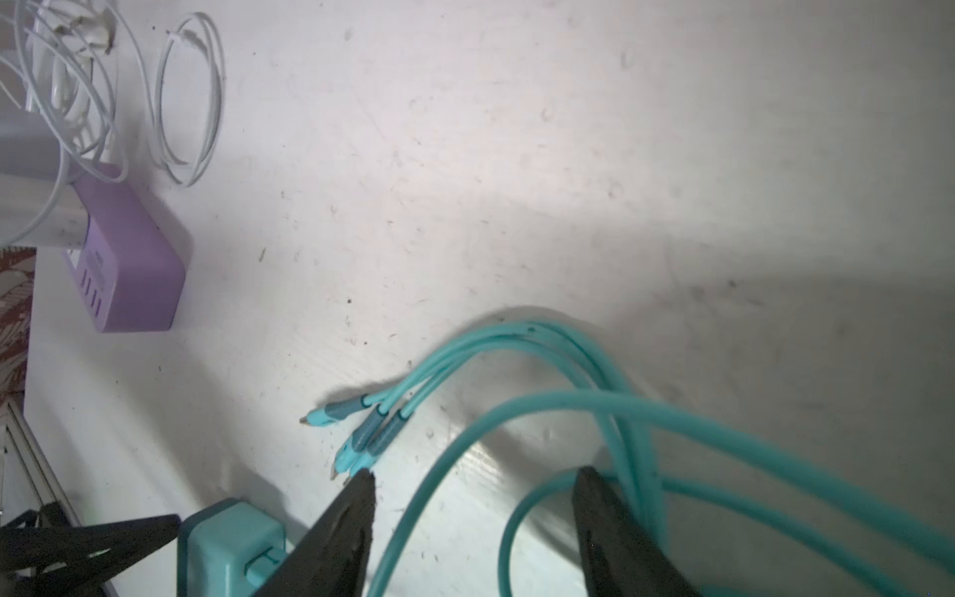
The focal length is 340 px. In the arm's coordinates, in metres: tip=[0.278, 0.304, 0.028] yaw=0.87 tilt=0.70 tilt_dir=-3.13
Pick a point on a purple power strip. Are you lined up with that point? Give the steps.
Purple power strip: pixel (127, 268)
Where the gripper would land if lowered vertically: (500, 458)
Gap right in the image ≈ -0.218 m
Gap up in the image ≈ 0.068 m
Image right, in the arm's axes = (cos(yaw), sin(yaw)) = (cos(0.87), sin(0.87)) = (0.645, 0.764)
Image up, in the arm's axes = (-sin(yaw), cos(yaw)) = (-0.764, 0.645)
Move = gap right * image right + gap up * image up = -0.218 * (0.645, 0.764) + 0.068 * (-0.764, 0.645) = (-0.193, -0.123) m
Goal = tip + move = (0.278, 0.304) + (-0.193, -0.123) = (0.085, 0.181) m
Distance to move = sqrt((-0.193)^2 + (-0.123)^2) = 0.229 m
Lined up (within 0.02 m)? 0.229 >= 0.02, so no
